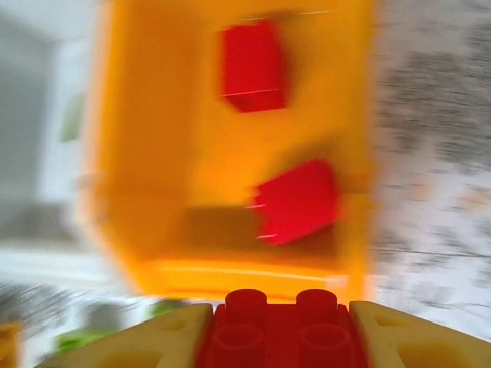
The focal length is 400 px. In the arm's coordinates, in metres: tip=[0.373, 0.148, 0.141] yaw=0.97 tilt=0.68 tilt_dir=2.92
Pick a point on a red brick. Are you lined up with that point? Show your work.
Red brick: pixel (282, 364)
Going straight down, the gripper lands at: (279, 321)
Offset right in the image ~ 0.006 m
Offset up in the image ~ -0.003 m
Image right, in the arm's axes = (cos(yaw), sin(yaw)) = (cos(0.97), sin(0.97)) = (0.565, 0.825)
Image up, in the arm's axes = (-sin(yaw), cos(yaw)) = (-0.825, 0.565)
Move = offset right * image right + offset up * image up = 0.006 * (0.565, 0.825) + (-0.003) * (-0.825, 0.565) = (0.006, 0.003) m
Target = tip + move = (0.373, 0.148) + (0.006, 0.003) = (0.379, 0.151) m
Distance to move = sqrt(0.006**2 + 0.003**2) = 0.007 m
Lined up (within 0.02 m)? 0.007 < 0.02, so yes
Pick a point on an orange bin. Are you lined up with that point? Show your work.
Orange bin: pixel (110, 131)
Going straight down, the gripper lands at: (279, 321)
Offset right in the image ~ -0.091 m
Offset up in the image ~ 0.069 m
Image right, in the arm's axes = (cos(yaw), sin(yaw)) = (cos(0.97), sin(0.97)) = (0.565, 0.825)
Image up, in the arm's axes = (-sin(yaw), cos(yaw)) = (-0.825, 0.565)
Move = offset right * image right + offset up * image up = -0.091 * (0.565, 0.825) + 0.069 * (-0.825, 0.565) = (-0.108, -0.036) m
Target = tip + move = (0.373, 0.148) + (-0.108, -0.036) = (0.265, 0.112) m
Distance to move = sqrt((-0.108)**2 + (-0.036)**2) = 0.114 m
Lined up (within 0.02 m)? 0.114 >= 0.02, so no
